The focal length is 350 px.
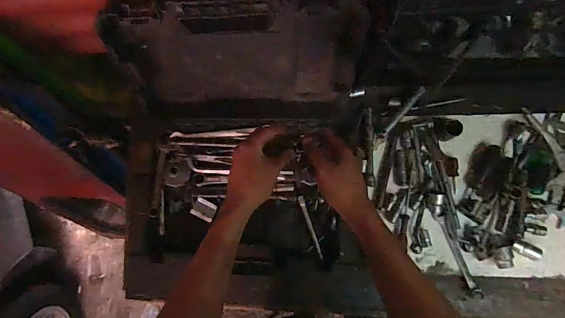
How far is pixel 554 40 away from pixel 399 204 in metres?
0.51

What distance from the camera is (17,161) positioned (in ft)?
3.20

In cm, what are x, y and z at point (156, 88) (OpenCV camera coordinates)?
(-26.4, -14.6, 70.7)

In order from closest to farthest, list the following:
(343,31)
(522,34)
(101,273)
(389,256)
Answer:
(389,256) < (343,31) < (522,34) < (101,273)

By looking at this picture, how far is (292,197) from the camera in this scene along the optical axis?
79.3 cm

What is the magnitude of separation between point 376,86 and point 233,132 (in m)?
0.36

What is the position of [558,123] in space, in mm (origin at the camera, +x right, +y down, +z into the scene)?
(601, -77, 822)

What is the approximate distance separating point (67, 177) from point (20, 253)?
1.129 ft

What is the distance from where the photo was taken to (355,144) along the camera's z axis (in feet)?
2.70

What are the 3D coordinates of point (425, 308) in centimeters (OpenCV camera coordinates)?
(17.0, 17.9, 43.0)

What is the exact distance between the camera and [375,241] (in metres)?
0.46

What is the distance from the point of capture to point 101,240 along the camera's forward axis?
1.52 meters

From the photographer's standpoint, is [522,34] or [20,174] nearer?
[522,34]

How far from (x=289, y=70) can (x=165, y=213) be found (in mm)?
427

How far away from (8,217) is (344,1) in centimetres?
125.3

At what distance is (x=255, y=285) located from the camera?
731mm

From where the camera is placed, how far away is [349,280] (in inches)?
29.47

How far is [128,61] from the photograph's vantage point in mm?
644

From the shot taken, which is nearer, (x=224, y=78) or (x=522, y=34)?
(x=224, y=78)

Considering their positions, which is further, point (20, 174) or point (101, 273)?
point (101, 273)

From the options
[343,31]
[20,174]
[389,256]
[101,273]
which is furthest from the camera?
[101,273]

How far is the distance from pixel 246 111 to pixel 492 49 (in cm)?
56.2

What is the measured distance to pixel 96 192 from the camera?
1.20 meters
